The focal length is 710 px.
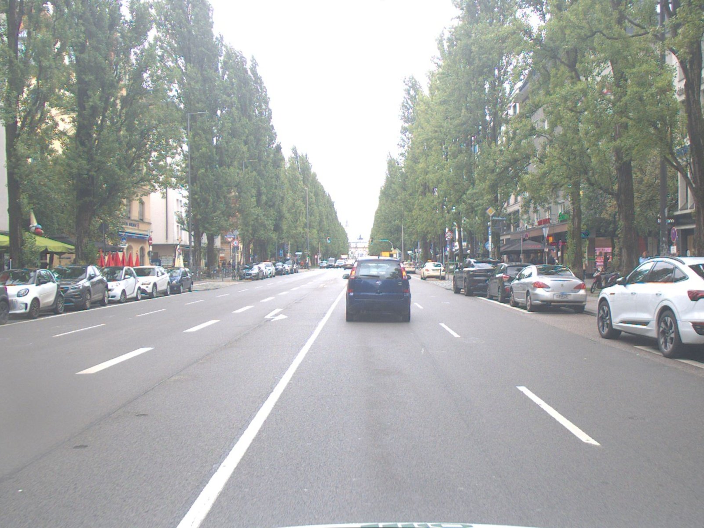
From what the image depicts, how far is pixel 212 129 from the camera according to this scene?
66.1 m

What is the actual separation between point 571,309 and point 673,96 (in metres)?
7.17

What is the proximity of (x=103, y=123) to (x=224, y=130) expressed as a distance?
94.3ft

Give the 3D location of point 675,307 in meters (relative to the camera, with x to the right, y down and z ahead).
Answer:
(5.24, 0.67, 11.31)

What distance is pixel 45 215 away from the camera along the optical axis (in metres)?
51.3

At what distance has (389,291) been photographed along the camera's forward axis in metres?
17.4

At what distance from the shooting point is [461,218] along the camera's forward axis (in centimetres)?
6277

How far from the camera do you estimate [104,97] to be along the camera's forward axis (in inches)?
1557

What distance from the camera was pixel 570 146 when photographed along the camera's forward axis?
30.1m

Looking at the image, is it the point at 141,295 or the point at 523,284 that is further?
the point at 141,295

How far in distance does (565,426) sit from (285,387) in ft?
11.4

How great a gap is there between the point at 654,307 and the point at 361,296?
730cm

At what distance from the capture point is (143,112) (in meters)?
41.6

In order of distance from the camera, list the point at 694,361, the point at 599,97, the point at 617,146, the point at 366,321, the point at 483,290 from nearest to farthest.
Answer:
the point at 694,361 → the point at 366,321 → the point at 599,97 → the point at 617,146 → the point at 483,290

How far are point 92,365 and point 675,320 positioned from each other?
30.4ft

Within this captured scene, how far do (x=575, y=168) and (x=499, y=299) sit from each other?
20.6 ft

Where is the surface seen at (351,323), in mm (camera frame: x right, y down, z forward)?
(-16, 1404, 17570)

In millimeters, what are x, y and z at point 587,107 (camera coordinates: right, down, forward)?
(7503, -4758, 22369)

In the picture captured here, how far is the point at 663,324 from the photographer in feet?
38.3

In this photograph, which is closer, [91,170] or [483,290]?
[483,290]

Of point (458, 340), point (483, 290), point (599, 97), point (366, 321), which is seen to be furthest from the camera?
point (483, 290)

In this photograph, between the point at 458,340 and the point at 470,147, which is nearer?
the point at 458,340

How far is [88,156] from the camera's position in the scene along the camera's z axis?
39462 mm
